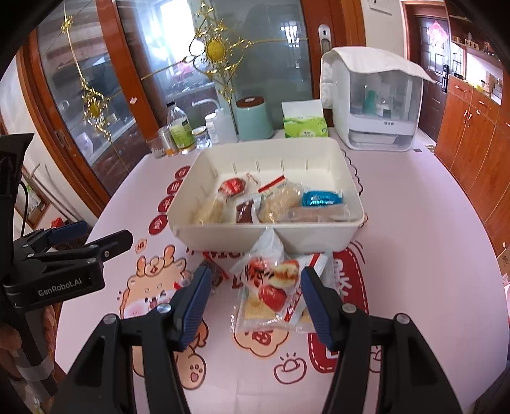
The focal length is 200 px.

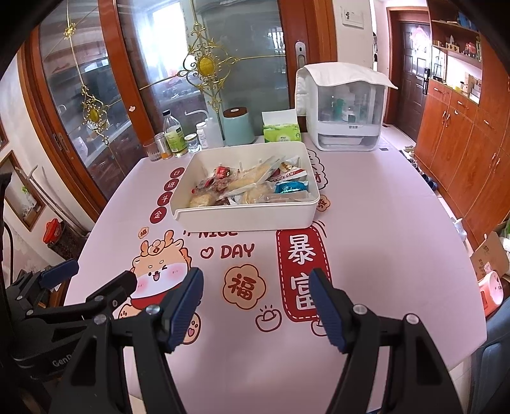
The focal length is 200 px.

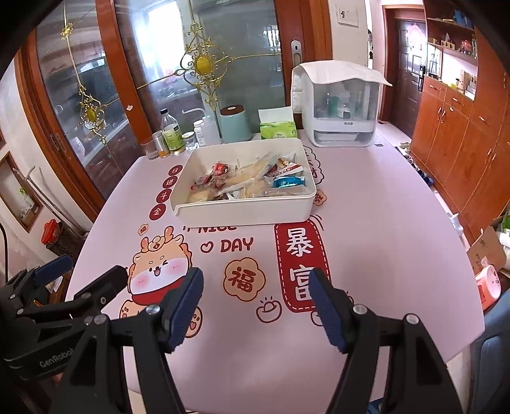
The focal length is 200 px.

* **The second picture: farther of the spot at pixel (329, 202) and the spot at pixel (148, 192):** the spot at pixel (148, 192)
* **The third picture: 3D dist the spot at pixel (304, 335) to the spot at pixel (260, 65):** 81.5 cm
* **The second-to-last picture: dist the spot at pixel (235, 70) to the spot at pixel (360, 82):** 43.8 cm
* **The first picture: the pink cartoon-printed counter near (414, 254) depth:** 26.4 cm
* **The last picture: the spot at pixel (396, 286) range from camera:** 28.9 cm
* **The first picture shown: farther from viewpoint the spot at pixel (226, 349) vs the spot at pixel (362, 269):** the spot at pixel (362, 269)
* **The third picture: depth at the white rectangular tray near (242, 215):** 40.1 cm
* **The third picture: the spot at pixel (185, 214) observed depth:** 40.4 cm
